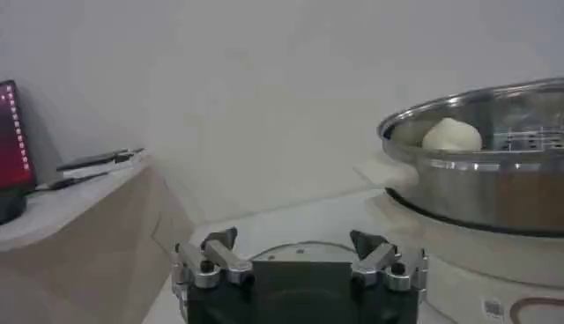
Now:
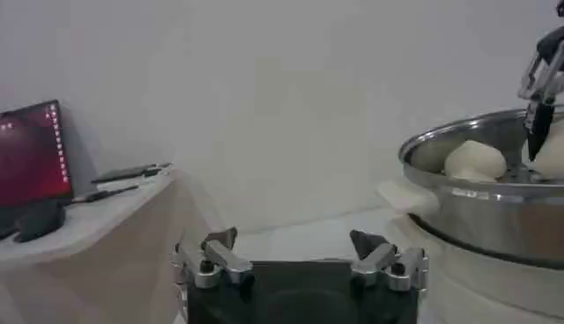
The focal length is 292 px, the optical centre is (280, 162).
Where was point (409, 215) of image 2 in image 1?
[387, 190]
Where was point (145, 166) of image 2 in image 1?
[116, 152]
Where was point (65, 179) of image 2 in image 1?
[26, 166]
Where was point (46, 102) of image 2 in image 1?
[1, 83]
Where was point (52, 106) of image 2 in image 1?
[8, 87]
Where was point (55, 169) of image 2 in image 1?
[14, 156]
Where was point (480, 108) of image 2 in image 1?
[454, 89]
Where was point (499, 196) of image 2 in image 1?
[476, 166]
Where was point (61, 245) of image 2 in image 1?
[19, 234]
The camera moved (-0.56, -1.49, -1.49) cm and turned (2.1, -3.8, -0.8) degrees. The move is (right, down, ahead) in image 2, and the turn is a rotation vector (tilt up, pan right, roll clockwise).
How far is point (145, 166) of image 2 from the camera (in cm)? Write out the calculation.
Match in image 1: (116, 152)
Lens distortion: small
Without the rotation = (116, 152) rotated by (-2.1, 3.8, 0.8) degrees = (141, 161)
Disparity in y = 161 - 166 = -5 px, too small to triangulate
Depth by eye ≈ 74.1 cm
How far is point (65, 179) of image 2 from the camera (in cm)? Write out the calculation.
Match in image 1: (26, 166)
Lens distortion: small
Without the rotation = (26, 166) rotated by (-2.1, 3.8, 0.8) degrees = (58, 173)
Disparity in x = 58 - 65 = -7 px, too small to triangulate
Depth by eye ≈ 72.0 cm
